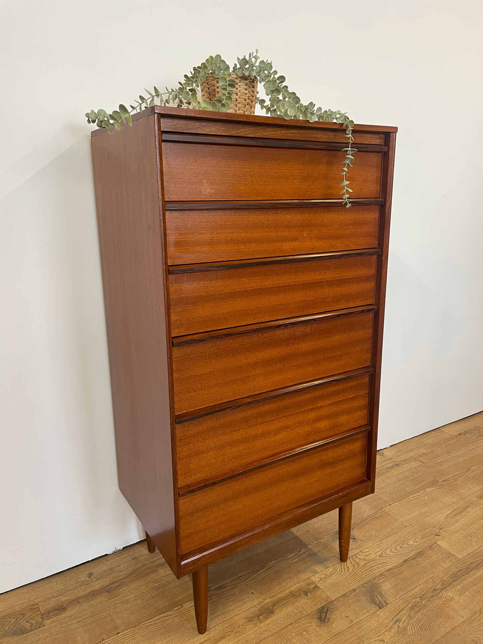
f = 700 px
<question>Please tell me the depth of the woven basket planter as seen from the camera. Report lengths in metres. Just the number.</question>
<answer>1.57</answer>
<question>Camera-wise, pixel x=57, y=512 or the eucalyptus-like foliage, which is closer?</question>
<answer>eucalyptus-like foliage</answer>
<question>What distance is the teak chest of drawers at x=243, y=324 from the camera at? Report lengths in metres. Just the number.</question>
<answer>1.61</answer>
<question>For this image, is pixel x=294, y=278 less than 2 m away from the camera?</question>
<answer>Yep.</answer>
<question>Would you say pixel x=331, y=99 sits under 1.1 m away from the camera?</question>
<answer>Nope.</answer>
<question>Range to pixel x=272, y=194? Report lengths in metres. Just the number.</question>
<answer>1.58</answer>
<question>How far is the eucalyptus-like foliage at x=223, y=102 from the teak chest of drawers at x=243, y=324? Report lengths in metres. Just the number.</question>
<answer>0.49</answer>
